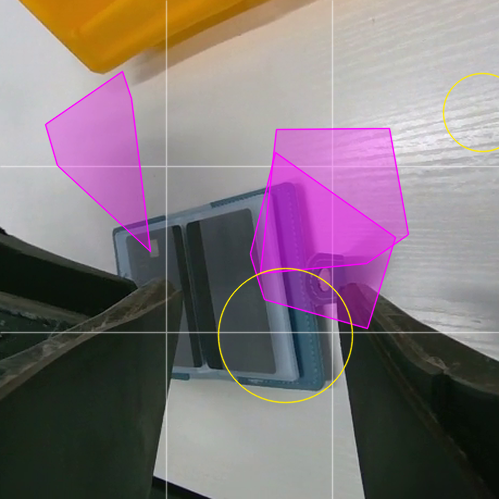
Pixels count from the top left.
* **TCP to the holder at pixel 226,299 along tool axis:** 60 millimeters.
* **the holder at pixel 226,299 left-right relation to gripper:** Left.
